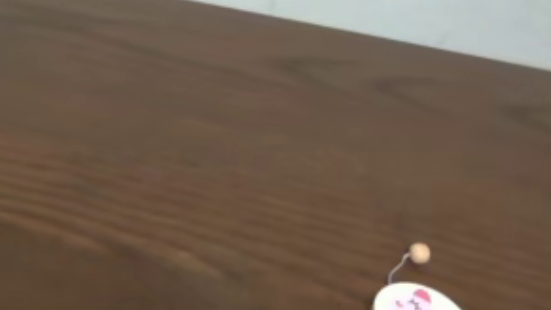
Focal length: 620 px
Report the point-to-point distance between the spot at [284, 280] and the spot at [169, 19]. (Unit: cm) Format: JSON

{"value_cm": 32.5}

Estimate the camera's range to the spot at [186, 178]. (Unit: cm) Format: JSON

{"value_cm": 38.5}

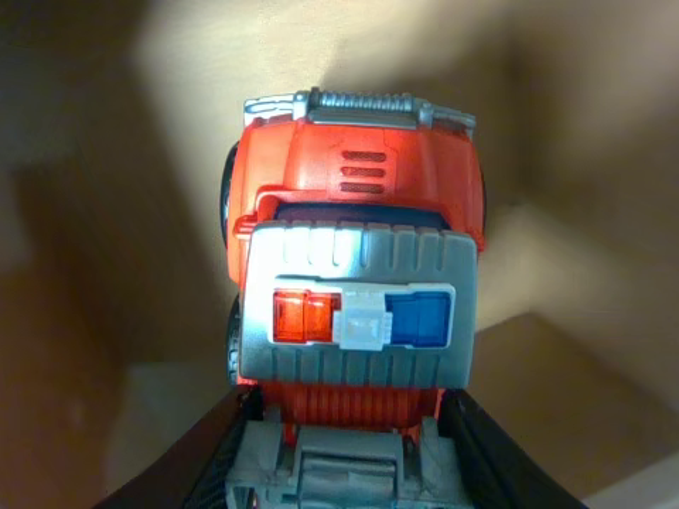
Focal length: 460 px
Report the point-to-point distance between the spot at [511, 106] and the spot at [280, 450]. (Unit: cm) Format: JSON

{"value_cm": 16.5}

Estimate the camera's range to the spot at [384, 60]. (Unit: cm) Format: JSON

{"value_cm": 16.8}

